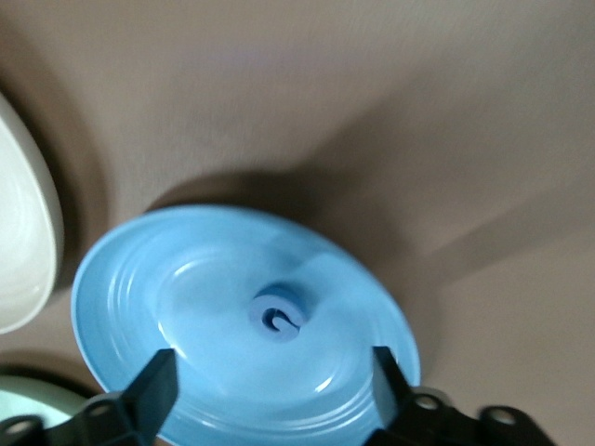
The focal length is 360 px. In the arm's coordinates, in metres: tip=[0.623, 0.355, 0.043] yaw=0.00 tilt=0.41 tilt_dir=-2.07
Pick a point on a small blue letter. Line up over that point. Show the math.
Small blue letter: pixel (277, 314)
Where the gripper would land: (289, 313)
Offset right in the picture: about -0.007 m
Offset up in the picture: about -0.002 m
Picture right, in the arm's axes = (cos(yaw), sin(yaw)) = (cos(0.00), sin(0.00)) = (1.000, 0.000)
Picture up, in the arm's axes = (-sin(yaw), cos(yaw)) = (0.000, 1.000)
Move = offset right * picture right + offset up * picture up = -0.007 * (1.000, 0.000) + (-0.002) * (0.000, 1.000) = (-0.007, -0.002) m
Target = tip + move = (0.623, 0.355) + (-0.007, -0.002) = (0.616, 0.353) m
Length of the move = sqrt((-0.007)^2 + (-0.002)^2) = 0.007 m
Lined up before the move (within 0.02 m)? 0.007 < 0.02, so yes
